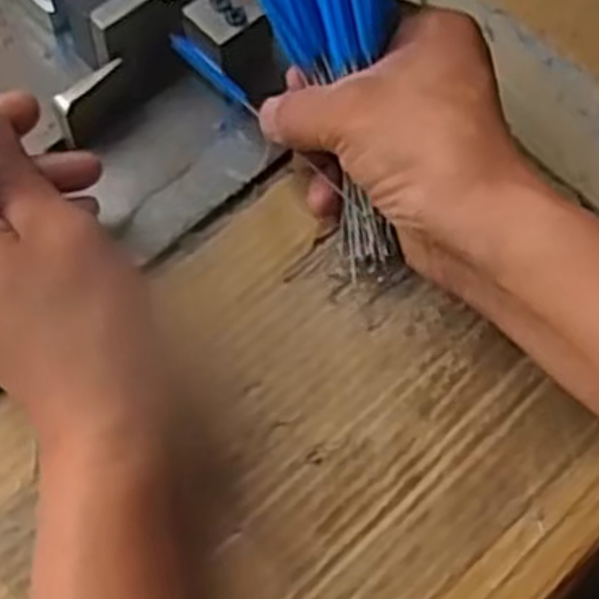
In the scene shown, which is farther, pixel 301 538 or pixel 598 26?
pixel 598 26

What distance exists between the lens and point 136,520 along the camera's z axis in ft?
1.117

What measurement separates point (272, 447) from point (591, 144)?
0.207 metres

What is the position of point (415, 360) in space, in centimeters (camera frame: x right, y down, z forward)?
(4.9, 2.6, 42.7)

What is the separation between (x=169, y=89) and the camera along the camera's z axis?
0.475 m

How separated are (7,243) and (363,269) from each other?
0.496 ft

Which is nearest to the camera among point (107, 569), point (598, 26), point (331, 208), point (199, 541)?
point (107, 569)

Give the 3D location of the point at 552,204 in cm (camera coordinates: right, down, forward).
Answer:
(8.7, -3.2, 34.9)

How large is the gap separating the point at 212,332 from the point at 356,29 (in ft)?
0.440

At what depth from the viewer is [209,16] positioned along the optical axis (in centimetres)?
44.4

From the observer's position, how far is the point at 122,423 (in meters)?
0.348

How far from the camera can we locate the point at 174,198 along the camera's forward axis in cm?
44.8

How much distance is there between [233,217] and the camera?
449mm

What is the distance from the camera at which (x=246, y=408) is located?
412mm

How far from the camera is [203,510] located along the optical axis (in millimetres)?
393

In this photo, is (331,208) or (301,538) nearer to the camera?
(301,538)

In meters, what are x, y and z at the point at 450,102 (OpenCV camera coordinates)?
(0.055, -0.070, 0.369)

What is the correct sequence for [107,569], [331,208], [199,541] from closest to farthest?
[107,569] < [199,541] < [331,208]

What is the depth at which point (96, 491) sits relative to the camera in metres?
0.336

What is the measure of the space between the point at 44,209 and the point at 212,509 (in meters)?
0.130

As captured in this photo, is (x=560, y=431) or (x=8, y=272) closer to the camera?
(x=8, y=272)

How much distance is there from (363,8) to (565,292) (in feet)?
0.425

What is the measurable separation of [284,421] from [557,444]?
0.113m
